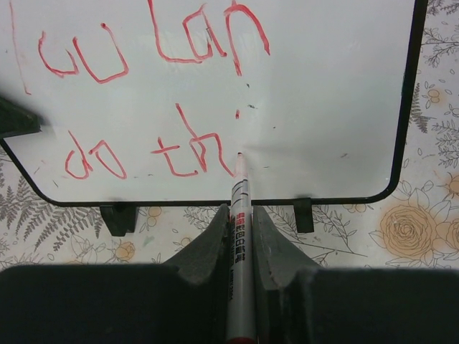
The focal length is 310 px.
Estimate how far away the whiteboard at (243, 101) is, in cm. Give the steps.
True size ≈ 25.7 cm
Opposite edges: (12, 101), (401, 101)
Apparent size = 401 - 12 = 389 px
Depth = focal length × true size / apparent size = 310 × 25.7 / 389 = 20.5 cm
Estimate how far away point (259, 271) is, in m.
0.081
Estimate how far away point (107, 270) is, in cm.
3.4
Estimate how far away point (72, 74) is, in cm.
19.7
